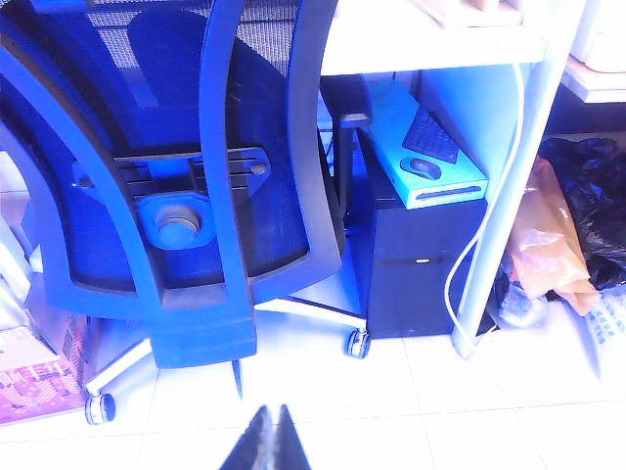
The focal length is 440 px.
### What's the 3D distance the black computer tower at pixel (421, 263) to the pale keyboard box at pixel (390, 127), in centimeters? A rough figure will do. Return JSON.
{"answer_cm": 30}

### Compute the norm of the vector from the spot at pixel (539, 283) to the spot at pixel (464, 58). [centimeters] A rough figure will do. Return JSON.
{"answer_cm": 51}

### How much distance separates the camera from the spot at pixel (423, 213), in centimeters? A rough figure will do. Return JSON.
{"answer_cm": 85}

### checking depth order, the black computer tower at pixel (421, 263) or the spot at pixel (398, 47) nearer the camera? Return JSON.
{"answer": "spot at pixel (398, 47)"}

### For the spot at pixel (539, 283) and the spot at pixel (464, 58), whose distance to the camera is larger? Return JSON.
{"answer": "spot at pixel (539, 283)"}

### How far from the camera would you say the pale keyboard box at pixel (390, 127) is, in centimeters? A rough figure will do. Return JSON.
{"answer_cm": 97}

